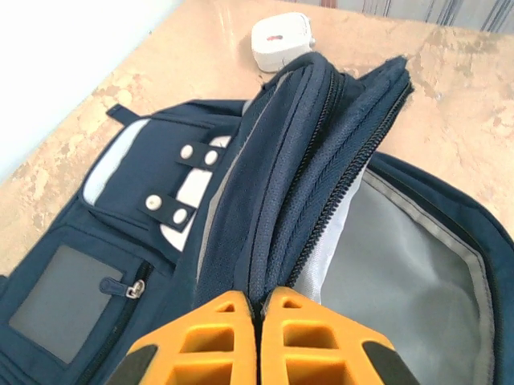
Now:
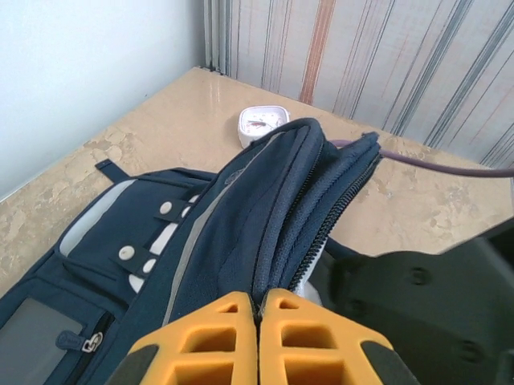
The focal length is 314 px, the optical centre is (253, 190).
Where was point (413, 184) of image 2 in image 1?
[468, 81]
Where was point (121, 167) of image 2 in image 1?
[132, 109]
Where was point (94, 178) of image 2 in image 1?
[107, 126]
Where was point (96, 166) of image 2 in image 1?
[107, 113]
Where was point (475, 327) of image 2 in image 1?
moved
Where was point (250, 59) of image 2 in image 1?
out of view
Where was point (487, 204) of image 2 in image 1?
out of view
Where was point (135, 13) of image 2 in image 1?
out of view
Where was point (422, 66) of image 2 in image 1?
out of view
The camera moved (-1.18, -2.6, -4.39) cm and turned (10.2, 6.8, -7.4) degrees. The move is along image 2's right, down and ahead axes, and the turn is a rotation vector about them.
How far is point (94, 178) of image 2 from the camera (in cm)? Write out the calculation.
Same point in image 1: (107, 126)
Lens distortion: small
With the camera's turn undone = (107, 126) rotated by (-10.2, -6.8, 7.4) degrees = (70, 159)
Shift in x = 70 - 94 = -24 px
Pixels from centre = 70 - 253 = -183 px
Depth = (focal length * move right - pixels from centre * move ahead) / shift = (314 * (-1.18) - (-183) * (-4.39)) / (-24) = (-370.52 - 803.37) / (-24) = -1173.89 / (-24) = 48.9 cm
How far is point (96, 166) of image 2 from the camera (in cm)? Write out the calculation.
Same point in image 1: (107, 113)
Lens distortion: small
With the camera's turn undone = (107, 113) rotated by (-10.2, -6.8, 7.4) degrees = (73, 146)
Shift in x = 73 - 96 = -23 px
Pixels from centre = 73 - 253 = -180 px
Depth = (focal length * move right - pixels from centre * move ahead) / shift = (314 * (-1.18) - (-180) * (-4.39)) / (-23) = (-370.52 - 790.2) / (-23) = -1160.72 / (-23) = 50.5 cm
